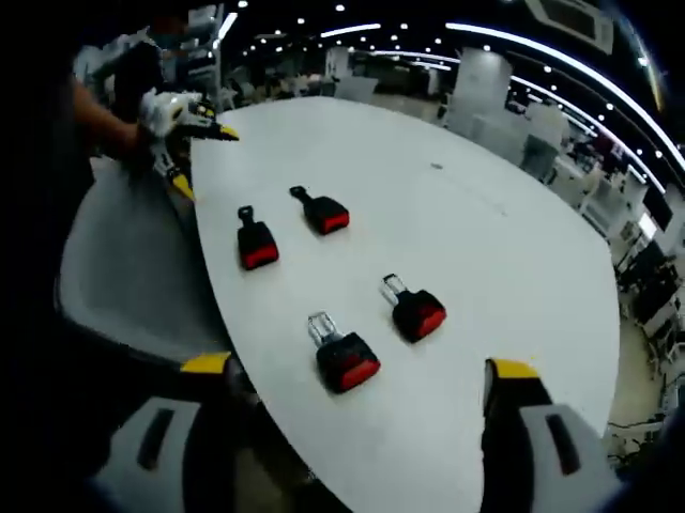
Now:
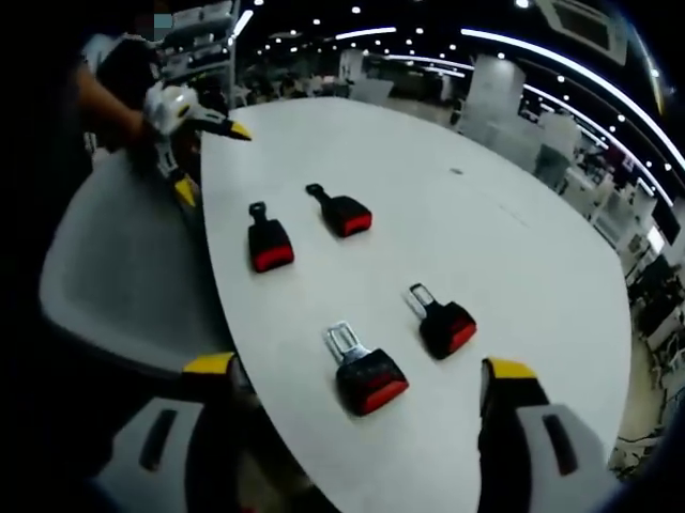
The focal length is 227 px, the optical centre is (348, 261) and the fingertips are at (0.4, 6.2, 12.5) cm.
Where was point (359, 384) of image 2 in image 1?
[336, 363]
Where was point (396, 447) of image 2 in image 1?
[373, 422]
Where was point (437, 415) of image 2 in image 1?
[410, 393]
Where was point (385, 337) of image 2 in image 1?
[360, 323]
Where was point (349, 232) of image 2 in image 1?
[328, 230]
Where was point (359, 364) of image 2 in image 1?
[335, 346]
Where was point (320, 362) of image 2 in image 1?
[303, 347]
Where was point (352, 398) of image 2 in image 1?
[330, 376]
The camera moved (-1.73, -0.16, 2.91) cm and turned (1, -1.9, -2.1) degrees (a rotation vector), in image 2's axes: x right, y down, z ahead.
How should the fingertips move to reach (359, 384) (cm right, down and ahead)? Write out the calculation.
Same point in image 1: (336, 363)
Lens distortion: too large to triangulate
Estimated depth ≈ 16.0 cm
Right of the camera ≈ 0.9 cm
Down from the camera ≈ 9.7 cm
Offset = (right, down, depth) − fingertips = (0.9, 9.7, 16.0) − (0.4, 6.2, 12.5) = (0.5, 3.5, 3.5) cm
Between the fingers? no
